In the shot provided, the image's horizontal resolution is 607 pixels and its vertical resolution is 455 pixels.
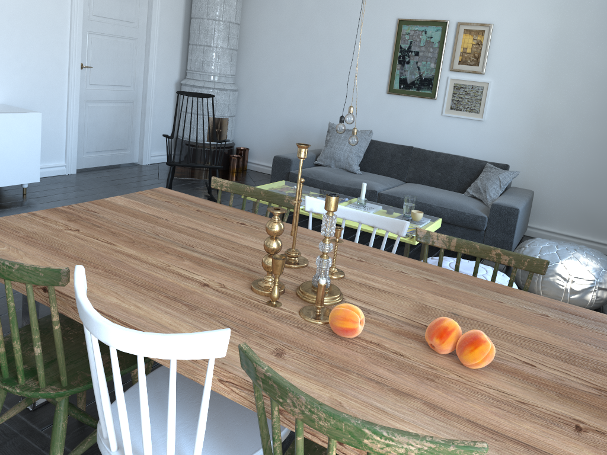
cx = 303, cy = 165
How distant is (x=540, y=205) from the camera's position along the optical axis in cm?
515

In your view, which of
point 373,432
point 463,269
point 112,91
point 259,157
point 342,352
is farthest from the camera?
point 259,157

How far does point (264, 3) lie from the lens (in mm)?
6514

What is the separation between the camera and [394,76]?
5758 millimetres

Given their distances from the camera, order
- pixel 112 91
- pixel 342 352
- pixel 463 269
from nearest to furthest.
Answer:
pixel 342 352 < pixel 463 269 < pixel 112 91

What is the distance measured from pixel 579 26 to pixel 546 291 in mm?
2688

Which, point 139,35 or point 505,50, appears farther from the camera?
point 139,35

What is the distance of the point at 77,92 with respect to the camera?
5374mm

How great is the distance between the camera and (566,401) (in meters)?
1.14

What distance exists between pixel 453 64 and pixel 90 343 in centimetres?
493

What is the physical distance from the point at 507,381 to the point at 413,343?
0.23 metres

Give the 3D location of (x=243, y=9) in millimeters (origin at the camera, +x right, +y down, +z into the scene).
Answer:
(-770, -1999, 6681)

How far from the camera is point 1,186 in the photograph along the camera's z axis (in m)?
4.31

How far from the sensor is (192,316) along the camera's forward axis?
1314 millimetres

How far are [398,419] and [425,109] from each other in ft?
16.0

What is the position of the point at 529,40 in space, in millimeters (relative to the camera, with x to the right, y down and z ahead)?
(2187, -1210, 5061)

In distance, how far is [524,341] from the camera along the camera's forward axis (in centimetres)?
140

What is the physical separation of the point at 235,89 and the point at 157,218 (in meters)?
4.63

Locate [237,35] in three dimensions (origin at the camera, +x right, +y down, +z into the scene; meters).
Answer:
(-0.82, -1.61, 6.51)

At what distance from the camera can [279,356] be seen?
118 cm

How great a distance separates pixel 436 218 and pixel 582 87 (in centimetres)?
789

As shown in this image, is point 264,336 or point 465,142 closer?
point 264,336

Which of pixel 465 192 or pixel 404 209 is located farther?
pixel 465 192
